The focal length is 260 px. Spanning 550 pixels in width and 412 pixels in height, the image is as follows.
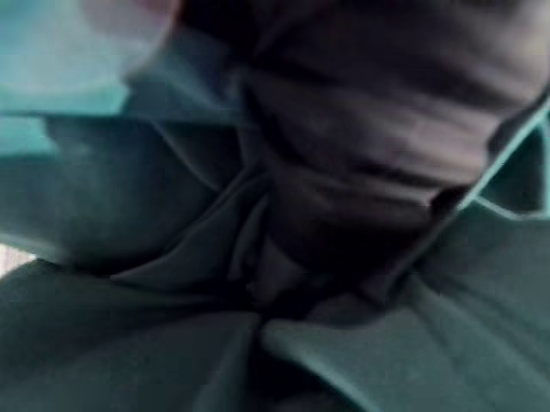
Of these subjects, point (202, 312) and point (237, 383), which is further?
point (202, 312)

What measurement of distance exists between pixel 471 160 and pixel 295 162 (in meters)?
0.042

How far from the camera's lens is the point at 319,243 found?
72 millimetres

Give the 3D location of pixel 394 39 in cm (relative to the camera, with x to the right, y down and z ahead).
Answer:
(2.2, -3.4, 5.0)

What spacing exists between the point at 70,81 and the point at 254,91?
0.047m

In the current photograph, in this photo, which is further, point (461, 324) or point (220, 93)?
point (220, 93)

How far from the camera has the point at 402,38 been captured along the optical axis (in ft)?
0.163

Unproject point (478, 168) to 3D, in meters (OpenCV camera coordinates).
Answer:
(0.048, -0.011, 0.063)

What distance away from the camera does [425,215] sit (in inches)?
2.59

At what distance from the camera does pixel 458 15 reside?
0.151 feet

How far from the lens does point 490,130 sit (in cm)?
6.2

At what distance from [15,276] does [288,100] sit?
0.091m

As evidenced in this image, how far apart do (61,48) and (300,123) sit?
60 millimetres

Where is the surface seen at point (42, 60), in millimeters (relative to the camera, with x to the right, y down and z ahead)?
(-58, -37, 62)

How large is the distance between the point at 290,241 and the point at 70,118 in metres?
0.070

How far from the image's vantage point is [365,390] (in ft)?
0.141

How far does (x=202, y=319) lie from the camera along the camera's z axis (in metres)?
0.063

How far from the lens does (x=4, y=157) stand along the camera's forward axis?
0.237ft

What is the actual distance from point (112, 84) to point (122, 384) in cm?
7.0

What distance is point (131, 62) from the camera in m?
0.067

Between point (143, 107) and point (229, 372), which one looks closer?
point (229, 372)
